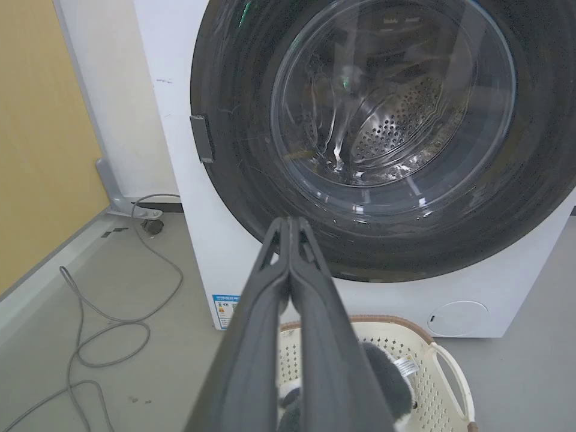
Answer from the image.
For this image, determine the depth of the basket near (395,329). I need it in millimeters. Answer in JSON.
Answer:
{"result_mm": 510}
Is it the spot at pixel (0,333) or the spot at pixel (187,169) that's closer to the camera? Answer in JSON.
Answer:
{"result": "spot at pixel (187,169)"}
Which is nearer in depth, the spot at pixel (61,115) or the spot at pixel (462,274)? Answer in JSON.
Answer:
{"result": "spot at pixel (462,274)"}
What's the depth of the spot at pixel (82,369) in this frame? I need it in millimeters. Answer in JSON.
Answer:
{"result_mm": 643}
ok so the spot at pixel (213,68) and the spot at pixel (405,300), which one is further away from the camera in this shot
Answer in JSON.
Answer:
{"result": "spot at pixel (405,300)"}
How much distance lies between the basket near (395,329) and the spot at pixel (82,369), point to point? I need it in millimeters. Answer in JSON.
Answer:
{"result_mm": 664}
